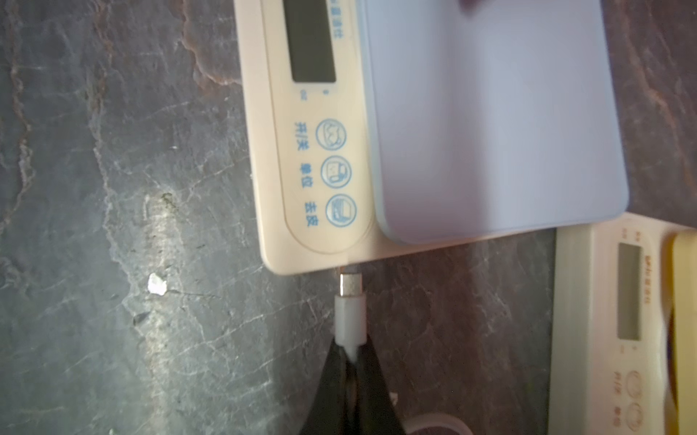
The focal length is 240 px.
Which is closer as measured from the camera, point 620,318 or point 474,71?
point 474,71

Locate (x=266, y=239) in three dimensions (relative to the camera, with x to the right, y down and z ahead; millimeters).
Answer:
(-29, 9, 91)

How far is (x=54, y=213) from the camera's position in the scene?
9.5 centimetres

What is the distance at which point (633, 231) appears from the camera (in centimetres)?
13.4

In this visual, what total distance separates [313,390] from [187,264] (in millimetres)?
76

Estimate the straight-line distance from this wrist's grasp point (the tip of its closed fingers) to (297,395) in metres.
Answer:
0.036

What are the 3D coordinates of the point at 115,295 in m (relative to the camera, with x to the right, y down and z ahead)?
(-0.091, 0.030, 0.097)

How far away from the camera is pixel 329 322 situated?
0.374 feet

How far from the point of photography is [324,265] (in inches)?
3.71

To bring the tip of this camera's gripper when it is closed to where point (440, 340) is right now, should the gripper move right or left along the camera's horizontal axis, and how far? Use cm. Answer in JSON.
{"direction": "right", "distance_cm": 4.9}

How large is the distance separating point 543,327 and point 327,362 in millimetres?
135

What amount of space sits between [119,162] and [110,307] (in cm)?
5.4

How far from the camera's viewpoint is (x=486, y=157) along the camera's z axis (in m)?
0.102

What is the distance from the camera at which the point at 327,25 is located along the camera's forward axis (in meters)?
0.102

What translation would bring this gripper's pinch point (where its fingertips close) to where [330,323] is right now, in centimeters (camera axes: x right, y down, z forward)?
(-0.7, -0.3, 1.9)

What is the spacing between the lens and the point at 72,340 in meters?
0.093

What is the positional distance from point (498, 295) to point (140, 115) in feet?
0.631

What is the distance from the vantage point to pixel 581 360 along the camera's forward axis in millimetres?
126

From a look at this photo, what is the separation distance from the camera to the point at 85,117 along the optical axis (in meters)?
0.099

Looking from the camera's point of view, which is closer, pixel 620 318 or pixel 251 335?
pixel 251 335

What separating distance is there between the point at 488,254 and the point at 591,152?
2.51 inches

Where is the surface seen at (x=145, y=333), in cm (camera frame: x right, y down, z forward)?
(-8.0, 4.5, 9.8)

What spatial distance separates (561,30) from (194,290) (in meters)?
0.199

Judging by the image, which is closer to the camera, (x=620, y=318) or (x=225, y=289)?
(x=225, y=289)

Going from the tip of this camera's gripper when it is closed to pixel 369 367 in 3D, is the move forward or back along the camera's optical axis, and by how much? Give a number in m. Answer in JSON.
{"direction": "back", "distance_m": 0.019}
